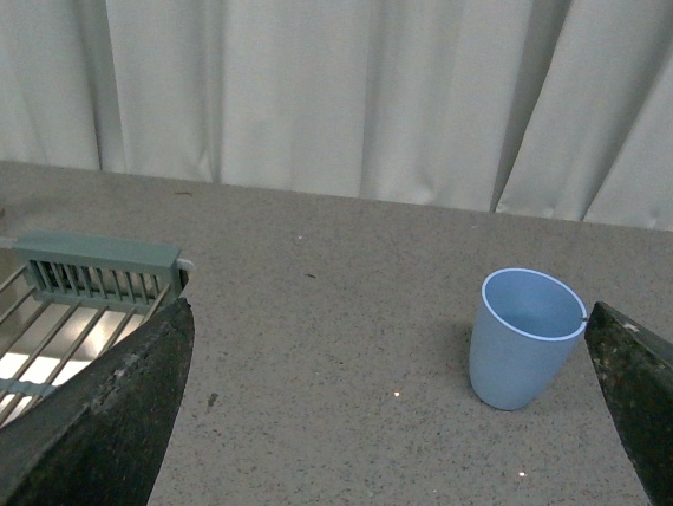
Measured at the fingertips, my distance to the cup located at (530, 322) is 34.4 cm.
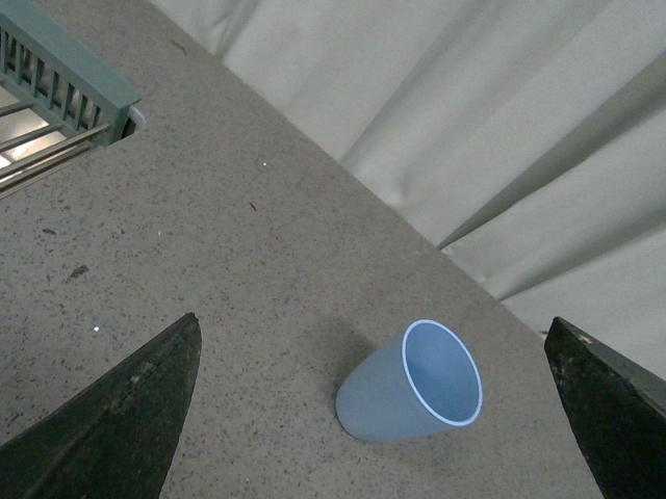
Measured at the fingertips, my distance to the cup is 19.1 cm.
